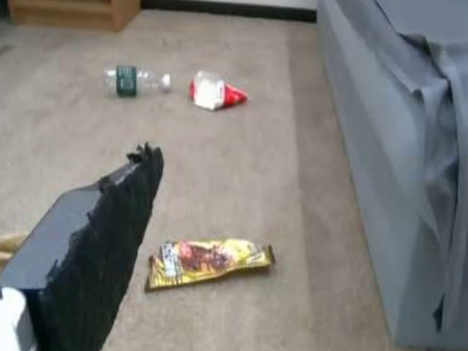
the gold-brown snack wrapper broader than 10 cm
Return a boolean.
false
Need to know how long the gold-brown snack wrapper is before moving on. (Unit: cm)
Estimated 19.8 cm.
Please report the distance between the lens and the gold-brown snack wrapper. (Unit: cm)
It's roughly 63.6 cm from the lens.
